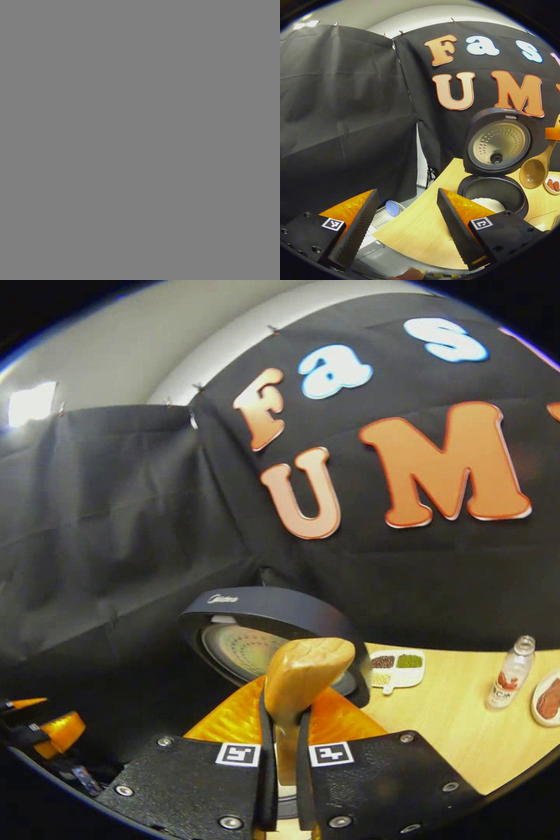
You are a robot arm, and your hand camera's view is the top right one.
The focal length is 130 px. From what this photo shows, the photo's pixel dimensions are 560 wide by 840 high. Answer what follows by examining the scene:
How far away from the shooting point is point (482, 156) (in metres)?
0.378

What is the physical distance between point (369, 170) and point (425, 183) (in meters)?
0.946

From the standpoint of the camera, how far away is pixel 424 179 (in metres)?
1.472

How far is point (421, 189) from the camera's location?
156.4 centimetres

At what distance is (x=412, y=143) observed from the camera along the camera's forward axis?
1154 mm

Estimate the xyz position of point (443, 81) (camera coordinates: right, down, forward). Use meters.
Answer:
(0.196, -0.520, 0.861)

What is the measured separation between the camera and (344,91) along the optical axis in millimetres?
528

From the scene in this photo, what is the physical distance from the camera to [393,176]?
39.71 inches

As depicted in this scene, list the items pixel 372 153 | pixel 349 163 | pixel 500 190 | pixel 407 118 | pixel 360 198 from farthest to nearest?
pixel 407 118, pixel 372 153, pixel 349 163, pixel 500 190, pixel 360 198

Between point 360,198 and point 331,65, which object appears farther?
point 331,65

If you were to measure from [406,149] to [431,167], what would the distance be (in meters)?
0.425

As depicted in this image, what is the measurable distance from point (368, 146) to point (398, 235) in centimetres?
56.2

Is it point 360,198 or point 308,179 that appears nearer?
point 360,198

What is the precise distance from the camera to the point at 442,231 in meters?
0.317

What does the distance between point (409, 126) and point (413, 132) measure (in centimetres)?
10.1

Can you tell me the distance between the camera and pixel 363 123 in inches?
25.65

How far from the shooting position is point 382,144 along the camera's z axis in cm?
79.4

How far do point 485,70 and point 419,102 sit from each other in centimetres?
65.7

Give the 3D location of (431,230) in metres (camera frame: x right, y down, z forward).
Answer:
(0.055, 0.360, 0.327)

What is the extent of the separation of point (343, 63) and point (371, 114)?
1.362 ft

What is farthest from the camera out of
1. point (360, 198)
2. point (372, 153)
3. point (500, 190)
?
point (372, 153)

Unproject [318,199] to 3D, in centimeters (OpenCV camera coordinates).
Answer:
(-52.0, 35.9, 41.6)

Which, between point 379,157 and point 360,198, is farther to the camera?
point 379,157
